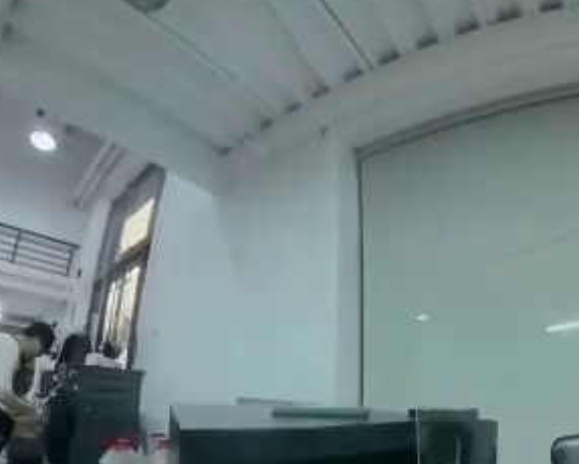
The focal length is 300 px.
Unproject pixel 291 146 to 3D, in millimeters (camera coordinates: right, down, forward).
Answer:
(11, -671, 2484)

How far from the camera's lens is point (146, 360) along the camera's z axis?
2798 millimetres

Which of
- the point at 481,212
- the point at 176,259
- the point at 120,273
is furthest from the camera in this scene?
the point at 120,273

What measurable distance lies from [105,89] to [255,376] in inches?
92.22

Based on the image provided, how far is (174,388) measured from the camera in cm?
229.4

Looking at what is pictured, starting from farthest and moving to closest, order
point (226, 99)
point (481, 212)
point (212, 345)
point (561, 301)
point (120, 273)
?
point (120, 273) → point (226, 99) → point (212, 345) → point (481, 212) → point (561, 301)

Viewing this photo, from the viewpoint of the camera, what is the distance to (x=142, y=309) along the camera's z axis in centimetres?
322.9

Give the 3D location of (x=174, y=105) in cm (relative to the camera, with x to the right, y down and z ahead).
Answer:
(-90.3, -103.1, 247.6)

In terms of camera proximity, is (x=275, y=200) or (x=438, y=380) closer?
(x=438, y=380)

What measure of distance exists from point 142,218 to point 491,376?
5.221 metres

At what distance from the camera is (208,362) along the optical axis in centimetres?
210.3

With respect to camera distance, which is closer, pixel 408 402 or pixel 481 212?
pixel 408 402

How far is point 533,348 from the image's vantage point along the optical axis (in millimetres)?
1051

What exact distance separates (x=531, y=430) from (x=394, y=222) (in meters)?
1.360

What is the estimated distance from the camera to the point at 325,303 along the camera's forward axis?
5.355ft

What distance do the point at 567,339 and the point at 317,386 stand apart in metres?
1.242

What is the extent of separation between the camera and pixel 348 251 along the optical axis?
5.969 ft

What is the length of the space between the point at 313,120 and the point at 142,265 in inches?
133.04

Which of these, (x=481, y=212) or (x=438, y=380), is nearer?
(x=438, y=380)

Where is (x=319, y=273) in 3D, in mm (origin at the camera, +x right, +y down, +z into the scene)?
(172, 231, 1750)

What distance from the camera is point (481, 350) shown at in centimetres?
120.1

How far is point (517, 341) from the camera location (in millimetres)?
1109

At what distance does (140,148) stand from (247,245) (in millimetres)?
1155
